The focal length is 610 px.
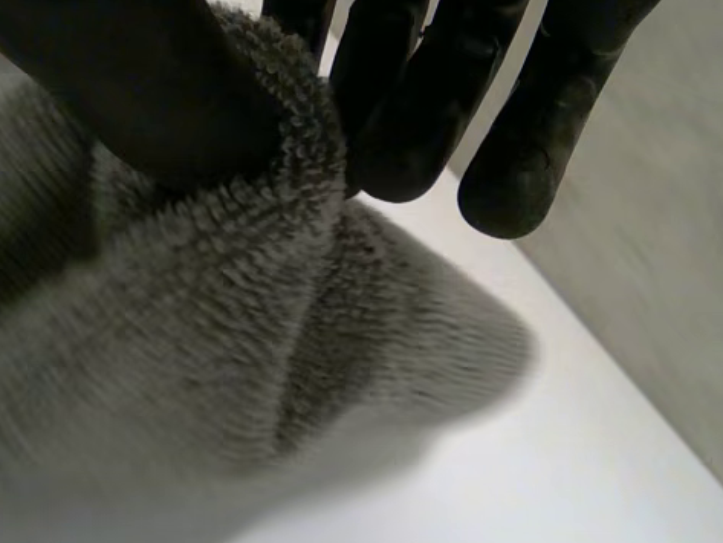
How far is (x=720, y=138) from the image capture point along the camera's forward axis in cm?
53.7

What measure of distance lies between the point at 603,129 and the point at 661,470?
0.302 m

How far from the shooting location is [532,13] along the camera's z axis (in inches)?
23.08

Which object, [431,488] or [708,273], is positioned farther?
[708,273]

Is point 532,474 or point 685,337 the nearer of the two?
point 532,474

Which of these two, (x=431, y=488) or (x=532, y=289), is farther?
(x=532, y=289)

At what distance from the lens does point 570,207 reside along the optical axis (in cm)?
60.8

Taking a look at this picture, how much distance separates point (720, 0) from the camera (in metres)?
0.516

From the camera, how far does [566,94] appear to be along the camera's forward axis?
0.384 ft

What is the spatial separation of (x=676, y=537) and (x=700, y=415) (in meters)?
0.186

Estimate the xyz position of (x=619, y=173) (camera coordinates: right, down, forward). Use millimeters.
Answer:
(242, -93, 580)

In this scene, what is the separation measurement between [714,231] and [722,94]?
0.119 metres

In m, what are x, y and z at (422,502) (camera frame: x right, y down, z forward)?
(0.027, 0.105, 0.282)

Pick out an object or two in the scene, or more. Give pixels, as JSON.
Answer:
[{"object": "fluffy towel", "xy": [63, 399]}]

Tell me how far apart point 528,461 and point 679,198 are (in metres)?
0.327

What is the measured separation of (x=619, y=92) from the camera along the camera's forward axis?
56.6cm

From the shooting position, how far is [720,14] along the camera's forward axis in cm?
51.8

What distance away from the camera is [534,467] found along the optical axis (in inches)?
14.24
